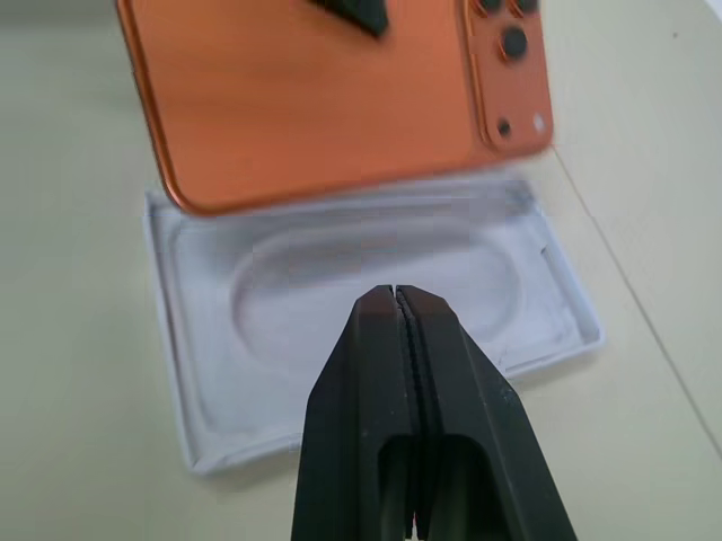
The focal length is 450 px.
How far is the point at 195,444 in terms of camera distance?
0.15 meters

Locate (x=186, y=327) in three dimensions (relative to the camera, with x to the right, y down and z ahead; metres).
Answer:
(-0.062, 0.021, 0.163)

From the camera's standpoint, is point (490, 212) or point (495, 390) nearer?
point (495, 390)

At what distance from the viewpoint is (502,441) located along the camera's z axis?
2.33 inches

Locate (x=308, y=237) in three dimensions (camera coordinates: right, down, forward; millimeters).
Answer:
(-21, -15, 197)

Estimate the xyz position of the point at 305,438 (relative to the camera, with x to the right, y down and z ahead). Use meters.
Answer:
(-0.007, 0.024, 0.062)

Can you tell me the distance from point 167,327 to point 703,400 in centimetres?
26.5

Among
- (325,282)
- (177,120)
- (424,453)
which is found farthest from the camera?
(325,282)

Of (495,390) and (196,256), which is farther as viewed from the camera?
(196,256)

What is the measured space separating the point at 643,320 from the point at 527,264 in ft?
0.25

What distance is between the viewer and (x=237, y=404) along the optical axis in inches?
6.15

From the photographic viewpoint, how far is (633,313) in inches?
9.57

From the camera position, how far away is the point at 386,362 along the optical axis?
68mm

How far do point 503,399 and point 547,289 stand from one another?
183mm

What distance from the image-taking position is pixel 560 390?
0.20 meters

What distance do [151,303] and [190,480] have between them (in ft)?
0.21

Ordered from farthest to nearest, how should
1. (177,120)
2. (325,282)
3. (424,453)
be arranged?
(325,282), (177,120), (424,453)

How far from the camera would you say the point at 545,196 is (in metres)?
0.27

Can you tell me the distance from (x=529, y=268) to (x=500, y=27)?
117 mm

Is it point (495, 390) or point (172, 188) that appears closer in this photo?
point (495, 390)

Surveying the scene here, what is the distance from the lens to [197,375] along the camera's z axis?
156 mm

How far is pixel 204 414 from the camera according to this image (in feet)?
0.50

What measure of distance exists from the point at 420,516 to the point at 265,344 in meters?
0.11
